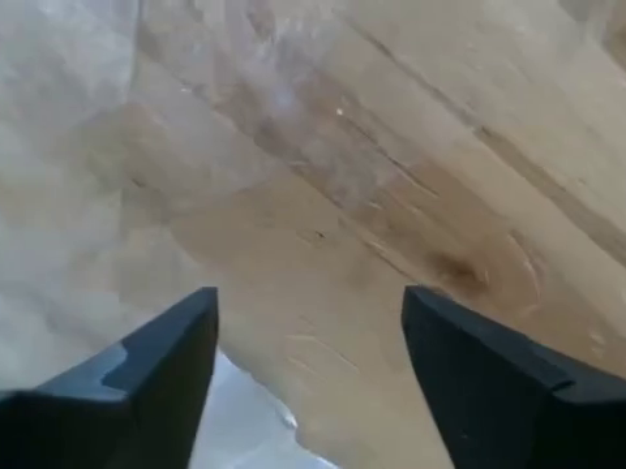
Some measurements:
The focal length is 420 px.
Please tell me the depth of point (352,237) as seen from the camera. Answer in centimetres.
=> Estimated at 13.8 centimetres.
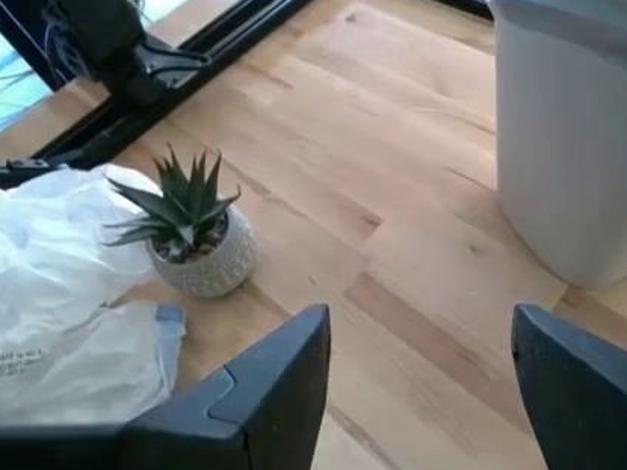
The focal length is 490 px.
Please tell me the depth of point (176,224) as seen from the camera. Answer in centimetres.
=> Estimated at 42.5 centimetres.
